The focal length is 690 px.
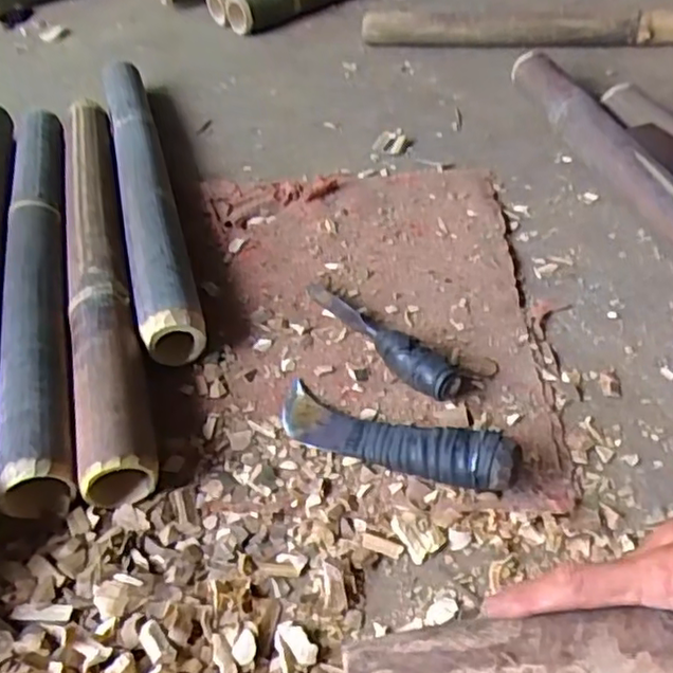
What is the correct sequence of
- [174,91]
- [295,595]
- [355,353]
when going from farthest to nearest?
[174,91] → [355,353] → [295,595]

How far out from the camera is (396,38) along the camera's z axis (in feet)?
3.741

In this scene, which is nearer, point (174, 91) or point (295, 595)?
point (295, 595)

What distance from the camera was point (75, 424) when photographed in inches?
21.54

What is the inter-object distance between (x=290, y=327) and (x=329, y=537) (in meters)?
0.224

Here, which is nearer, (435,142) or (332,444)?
(332,444)

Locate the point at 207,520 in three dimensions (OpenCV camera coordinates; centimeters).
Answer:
(-9.9, 14.2, 53.3)

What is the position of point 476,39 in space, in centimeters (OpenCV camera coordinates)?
(22.5, -47.6, 110.9)

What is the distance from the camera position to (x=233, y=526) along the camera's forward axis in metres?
0.526

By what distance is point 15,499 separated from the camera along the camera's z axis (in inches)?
20.42

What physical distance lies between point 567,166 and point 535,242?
0.498 feet

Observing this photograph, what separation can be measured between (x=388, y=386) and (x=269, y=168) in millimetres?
413

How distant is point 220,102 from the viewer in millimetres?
1073

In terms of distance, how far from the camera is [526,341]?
636 millimetres

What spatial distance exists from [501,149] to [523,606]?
2.217 ft

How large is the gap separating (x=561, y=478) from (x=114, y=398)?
1.163 ft

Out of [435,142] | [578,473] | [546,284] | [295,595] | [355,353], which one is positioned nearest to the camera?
[295,595]

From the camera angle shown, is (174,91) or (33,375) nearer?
(33,375)

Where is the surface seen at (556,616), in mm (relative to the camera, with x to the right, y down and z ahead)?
(98, 125, 309)

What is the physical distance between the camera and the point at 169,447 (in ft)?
1.888

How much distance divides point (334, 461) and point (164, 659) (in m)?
0.190

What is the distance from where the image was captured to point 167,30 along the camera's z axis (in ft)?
4.312

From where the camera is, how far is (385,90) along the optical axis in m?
1.025
